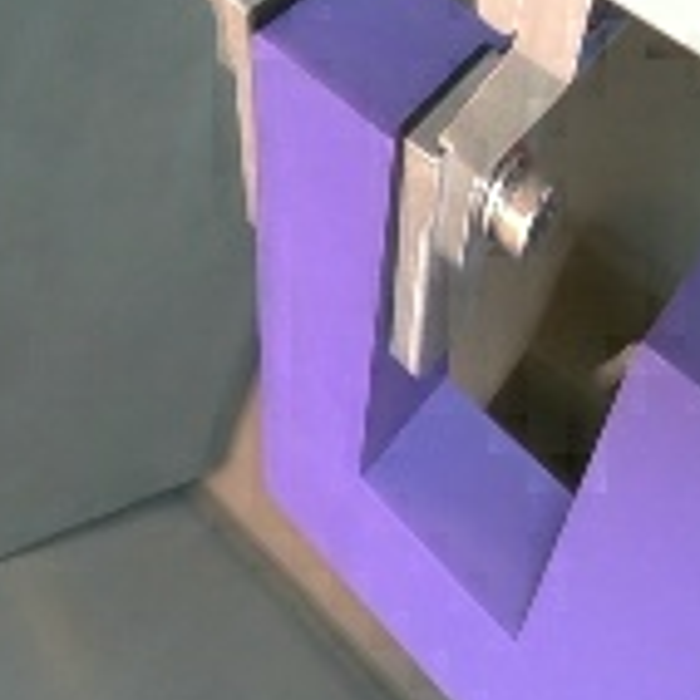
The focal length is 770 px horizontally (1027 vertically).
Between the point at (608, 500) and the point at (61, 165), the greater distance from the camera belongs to the point at (61, 165).
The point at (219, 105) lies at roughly 441 millimeters from the camera.
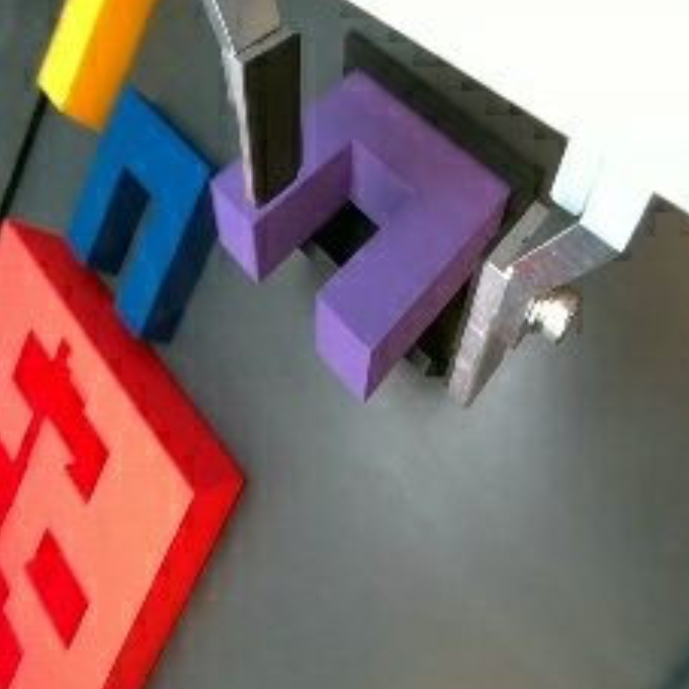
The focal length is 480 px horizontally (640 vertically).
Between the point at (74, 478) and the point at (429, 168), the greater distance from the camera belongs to the point at (74, 478).
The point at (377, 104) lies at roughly 250 millimeters from the camera.
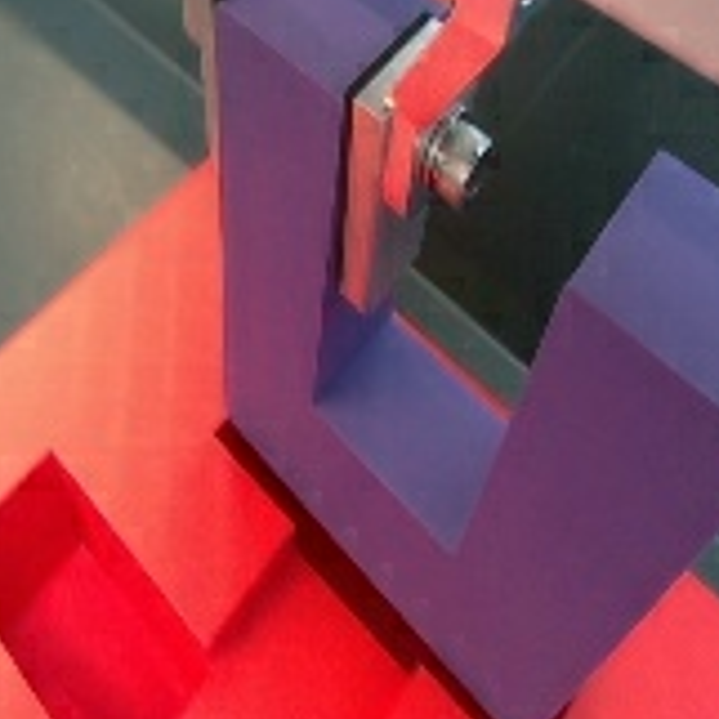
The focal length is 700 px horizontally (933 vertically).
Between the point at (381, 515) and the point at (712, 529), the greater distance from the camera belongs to the point at (381, 515).
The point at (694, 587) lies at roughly 194 millimeters from the camera.
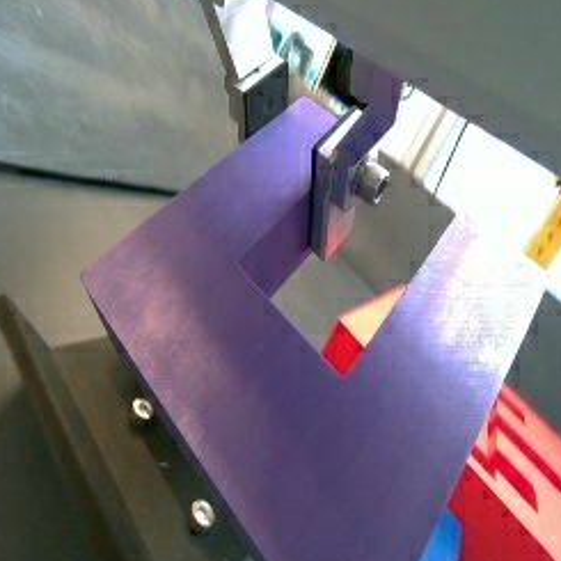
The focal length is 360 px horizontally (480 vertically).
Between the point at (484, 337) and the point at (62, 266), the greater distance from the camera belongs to the point at (62, 266).
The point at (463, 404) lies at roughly 86 millimeters from the camera.
